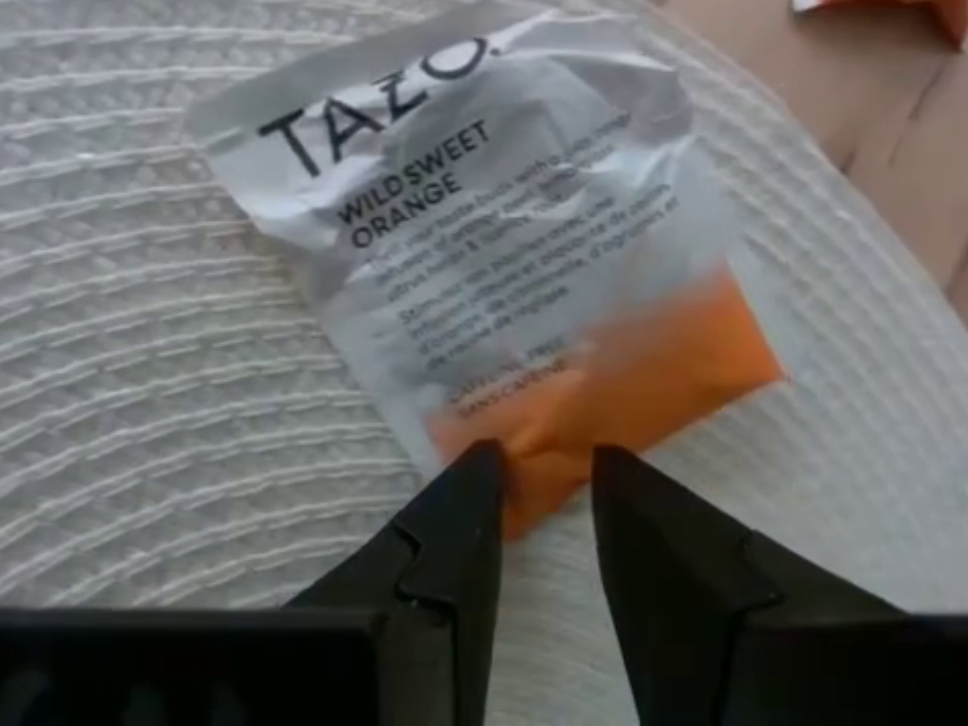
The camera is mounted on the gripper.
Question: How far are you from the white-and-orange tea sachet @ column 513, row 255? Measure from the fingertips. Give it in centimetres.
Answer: 3.8 centimetres

